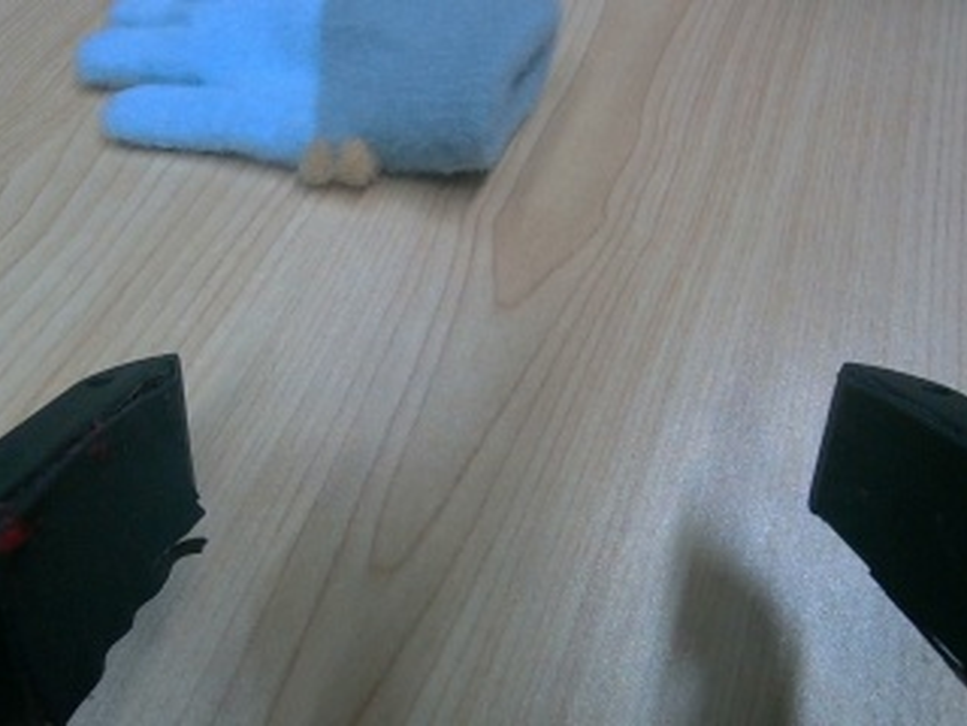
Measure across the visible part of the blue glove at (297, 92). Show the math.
True size ≈ 10.9 cm
Opposite edges: (122, 92), (539, 92)
Apparent size = 539 − 122 = 417 px
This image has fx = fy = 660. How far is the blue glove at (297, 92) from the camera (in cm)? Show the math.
Distance = focal length × true size ÷ apparent size = 660 × 10.9 ÷ 417 = 17.3 cm
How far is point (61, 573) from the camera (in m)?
0.064
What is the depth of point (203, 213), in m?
0.156
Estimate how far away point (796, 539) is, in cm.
10.9
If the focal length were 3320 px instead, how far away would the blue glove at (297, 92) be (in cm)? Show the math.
Distance = focal length × true size ÷ apparent size = 3320 × 10.9 ÷ 417 = 86.8 cm
